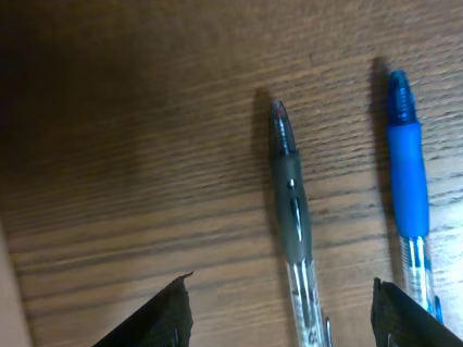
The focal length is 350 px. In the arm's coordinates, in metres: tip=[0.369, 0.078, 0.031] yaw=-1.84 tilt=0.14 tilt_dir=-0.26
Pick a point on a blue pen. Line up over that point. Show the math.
Blue pen: pixel (403, 132)
Where the gripper would land: (283, 236)
Offset right in the picture ≈ 0.039 m
Offset up in the picture ≈ 0.040 m
Picture right, in the arm's axes = (cos(yaw), sin(yaw)) = (cos(-1.84), sin(-1.84)) = (-0.266, -0.964)
Picture up, in the arm's axes = (-sin(yaw), cos(yaw)) = (0.964, -0.266)
Move = offset right · picture right + offset up · picture up = 0.039 · (-0.266, -0.964) + 0.040 · (0.964, -0.266) = (0.028, -0.048) m
Target = tip + move = (0.369, 0.078) + (0.028, -0.048) = (0.397, 0.030) m
Distance to move = √(0.028² + (-0.048)²) = 0.056 m
Lined up before the move (within 0.02 m)? 0.056 ≥ 0.02, so no
